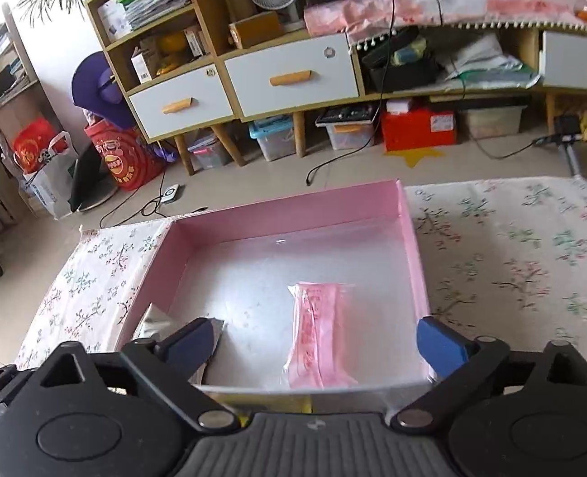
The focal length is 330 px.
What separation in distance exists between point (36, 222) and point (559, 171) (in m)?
2.40

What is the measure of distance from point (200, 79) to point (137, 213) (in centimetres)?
53.4

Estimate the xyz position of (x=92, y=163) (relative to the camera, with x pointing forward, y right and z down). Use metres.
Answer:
(1.332, -0.935, -0.345)

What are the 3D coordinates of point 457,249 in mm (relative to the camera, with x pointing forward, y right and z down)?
(257, 136, 9)

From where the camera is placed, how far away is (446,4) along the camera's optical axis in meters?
0.65

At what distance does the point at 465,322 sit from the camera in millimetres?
209

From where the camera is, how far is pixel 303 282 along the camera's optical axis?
27.9 cm

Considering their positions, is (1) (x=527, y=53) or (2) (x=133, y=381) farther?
(1) (x=527, y=53)

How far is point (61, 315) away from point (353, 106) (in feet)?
2.94

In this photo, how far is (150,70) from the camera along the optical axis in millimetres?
935

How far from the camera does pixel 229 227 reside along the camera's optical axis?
0.35 meters

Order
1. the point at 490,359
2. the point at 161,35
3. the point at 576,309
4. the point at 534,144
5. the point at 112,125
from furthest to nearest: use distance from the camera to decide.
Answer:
1. the point at 112,125
2. the point at 161,35
3. the point at 534,144
4. the point at 576,309
5. the point at 490,359

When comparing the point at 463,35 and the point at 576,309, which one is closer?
the point at 576,309

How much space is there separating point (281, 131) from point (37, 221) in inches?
62.78

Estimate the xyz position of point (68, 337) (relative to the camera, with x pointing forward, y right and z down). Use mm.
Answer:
(315, -263, 112)

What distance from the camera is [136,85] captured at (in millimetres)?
996

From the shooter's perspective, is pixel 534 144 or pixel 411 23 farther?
pixel 534 144

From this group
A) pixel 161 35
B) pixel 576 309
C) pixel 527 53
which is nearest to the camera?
pixel 576 309

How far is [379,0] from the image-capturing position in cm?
72.3

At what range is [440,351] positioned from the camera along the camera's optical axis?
0.334ft

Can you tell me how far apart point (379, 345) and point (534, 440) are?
0.18 metres

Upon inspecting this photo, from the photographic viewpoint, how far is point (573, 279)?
196 millimetres

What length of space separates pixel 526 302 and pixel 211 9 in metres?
1.03
